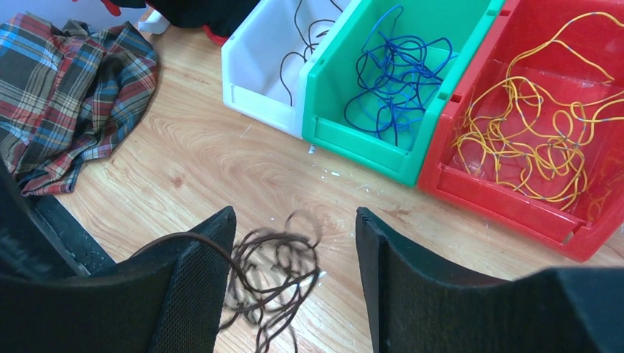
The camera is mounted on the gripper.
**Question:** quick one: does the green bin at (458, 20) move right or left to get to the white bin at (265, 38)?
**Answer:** left

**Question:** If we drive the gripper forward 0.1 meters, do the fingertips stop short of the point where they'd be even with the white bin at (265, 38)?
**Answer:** yep

